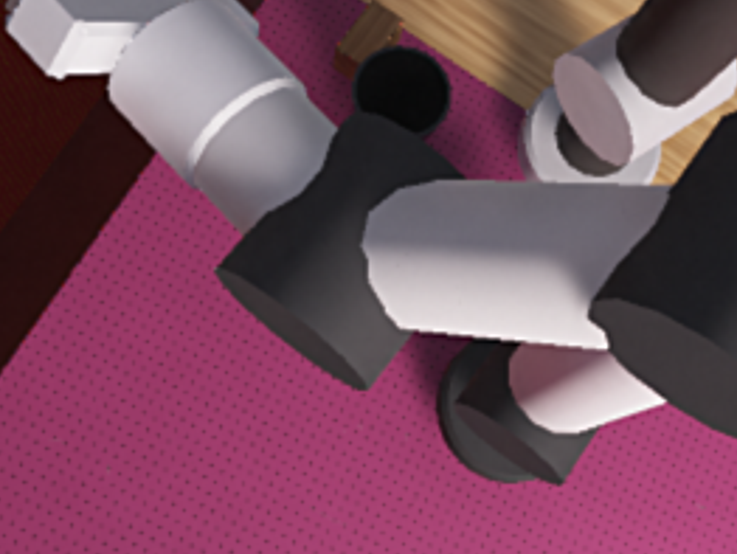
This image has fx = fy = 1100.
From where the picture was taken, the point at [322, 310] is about 42.5 cm away.
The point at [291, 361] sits 78.2 cm from the camera.
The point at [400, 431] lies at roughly 77.7 cm from the camera.
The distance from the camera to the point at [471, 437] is 74.5 cm.
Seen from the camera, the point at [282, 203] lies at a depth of 45.0 cm.
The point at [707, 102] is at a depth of 66.8 cm.
